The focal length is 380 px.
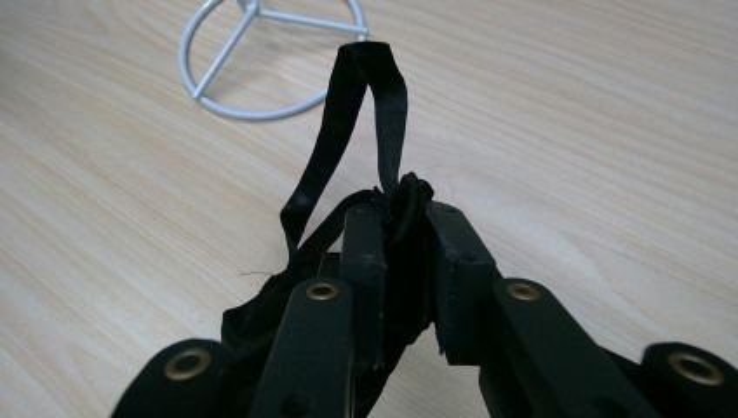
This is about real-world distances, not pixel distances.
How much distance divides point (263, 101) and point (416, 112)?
0.335 ft

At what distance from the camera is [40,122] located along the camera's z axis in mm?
266

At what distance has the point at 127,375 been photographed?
0.196 m

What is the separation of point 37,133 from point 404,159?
0.841ft

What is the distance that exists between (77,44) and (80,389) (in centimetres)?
25.3

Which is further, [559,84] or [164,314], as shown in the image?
[559,84]

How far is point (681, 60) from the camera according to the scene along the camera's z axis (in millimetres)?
237

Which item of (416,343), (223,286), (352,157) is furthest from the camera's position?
(352,157)

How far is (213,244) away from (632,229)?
23.3 centimetres

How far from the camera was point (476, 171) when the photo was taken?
0.221 m

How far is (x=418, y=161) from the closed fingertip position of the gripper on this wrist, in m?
0.122

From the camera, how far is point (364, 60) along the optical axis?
0.344 ft

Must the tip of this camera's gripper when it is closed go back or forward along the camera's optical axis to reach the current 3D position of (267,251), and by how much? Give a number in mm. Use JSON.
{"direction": "forward", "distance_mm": 102}

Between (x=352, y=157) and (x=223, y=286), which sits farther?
(x=352, y=157)

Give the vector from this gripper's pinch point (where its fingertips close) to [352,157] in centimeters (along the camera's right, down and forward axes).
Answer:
(-1.9, -3.8, 11.9)

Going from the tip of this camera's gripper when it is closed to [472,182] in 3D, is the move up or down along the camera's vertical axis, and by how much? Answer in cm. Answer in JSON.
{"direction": "up", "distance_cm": 2.2}

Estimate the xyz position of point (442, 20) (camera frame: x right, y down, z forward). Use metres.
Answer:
(0.053, -0.133, 0.266)

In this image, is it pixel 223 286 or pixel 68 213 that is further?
pixel 68 213

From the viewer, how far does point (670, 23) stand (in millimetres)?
248

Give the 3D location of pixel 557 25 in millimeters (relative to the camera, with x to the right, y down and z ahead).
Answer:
(129, -125, 255)

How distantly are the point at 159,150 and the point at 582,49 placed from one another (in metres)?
0.285

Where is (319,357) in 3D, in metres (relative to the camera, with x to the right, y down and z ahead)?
(-0.007, 0.022, 0.055)

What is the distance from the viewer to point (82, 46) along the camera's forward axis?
0.949 ft

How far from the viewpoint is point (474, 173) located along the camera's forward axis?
0.221 m

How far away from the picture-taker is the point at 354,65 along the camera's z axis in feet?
0.353

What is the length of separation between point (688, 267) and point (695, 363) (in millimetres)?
177

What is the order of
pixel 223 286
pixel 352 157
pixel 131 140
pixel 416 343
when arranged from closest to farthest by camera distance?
pixel 416 343 < pixel 223 286 < pixel 352 157 < pixel 131 140
